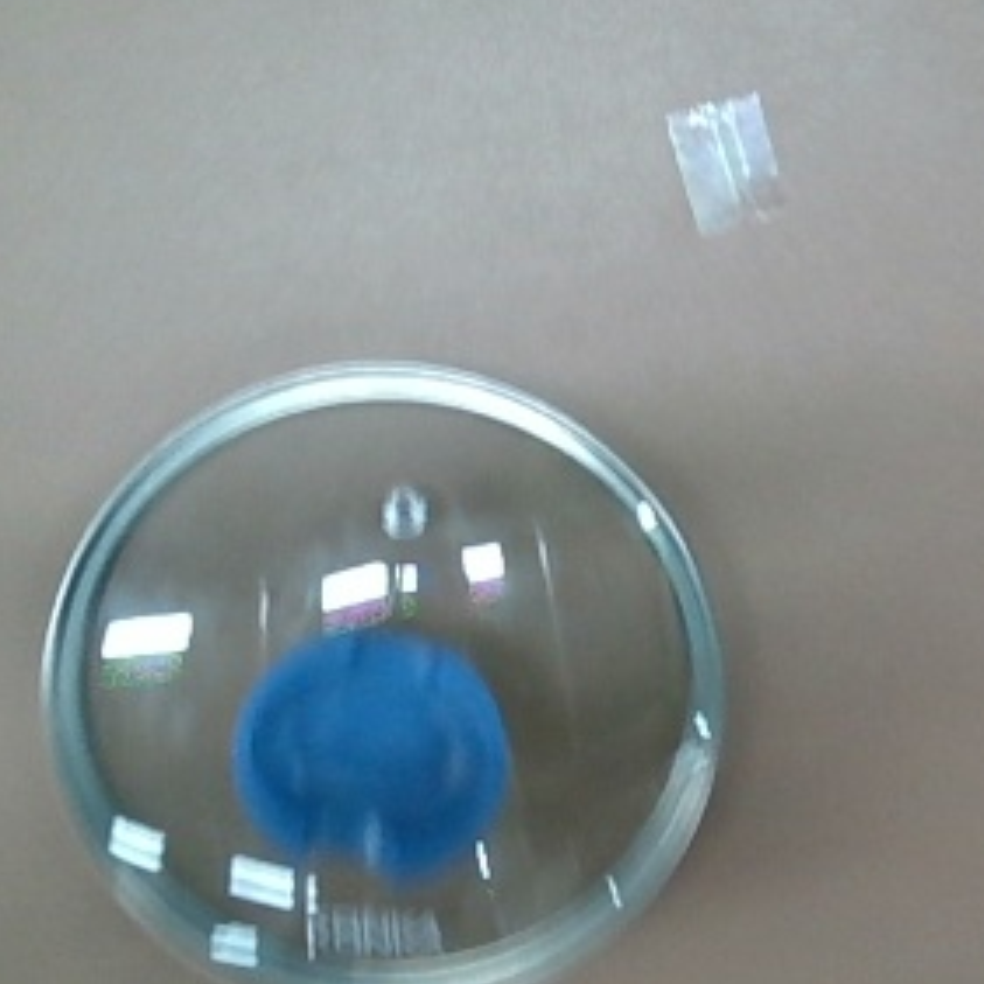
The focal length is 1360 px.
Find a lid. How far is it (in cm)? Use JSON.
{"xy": [383, 660], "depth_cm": 30.6}
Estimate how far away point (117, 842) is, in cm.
35.3
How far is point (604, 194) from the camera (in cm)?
34.0
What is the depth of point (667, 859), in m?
0.37
